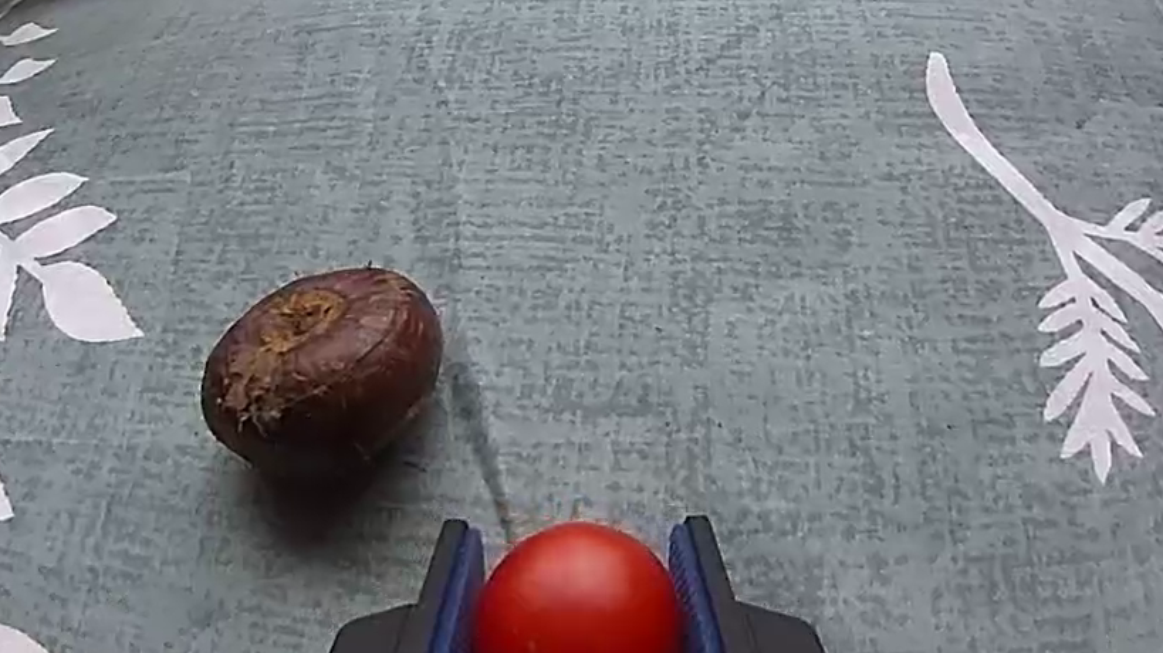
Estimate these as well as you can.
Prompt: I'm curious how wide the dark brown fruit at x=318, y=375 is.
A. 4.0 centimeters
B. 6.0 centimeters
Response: A

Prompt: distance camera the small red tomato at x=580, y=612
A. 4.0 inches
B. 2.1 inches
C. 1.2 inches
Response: A

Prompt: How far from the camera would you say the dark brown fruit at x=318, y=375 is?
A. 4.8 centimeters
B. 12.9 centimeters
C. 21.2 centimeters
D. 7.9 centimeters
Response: B

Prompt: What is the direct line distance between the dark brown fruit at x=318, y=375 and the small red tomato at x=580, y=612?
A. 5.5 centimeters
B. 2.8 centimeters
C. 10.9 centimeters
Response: A

